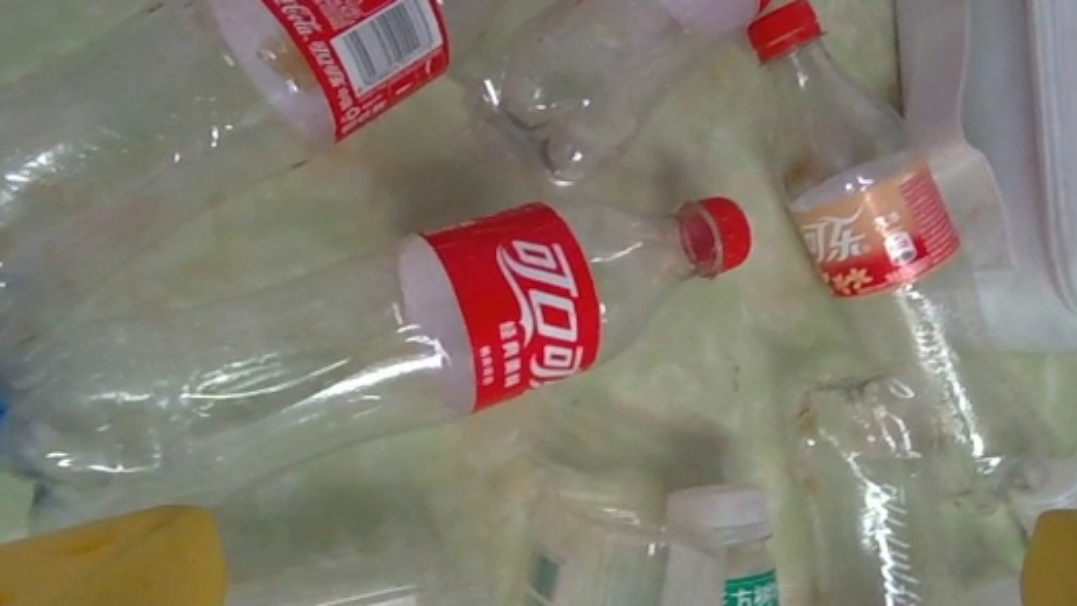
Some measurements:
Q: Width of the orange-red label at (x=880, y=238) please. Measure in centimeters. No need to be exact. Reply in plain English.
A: 6 cm, roughly.
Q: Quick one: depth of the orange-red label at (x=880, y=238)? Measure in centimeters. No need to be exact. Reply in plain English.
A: 34 cm.
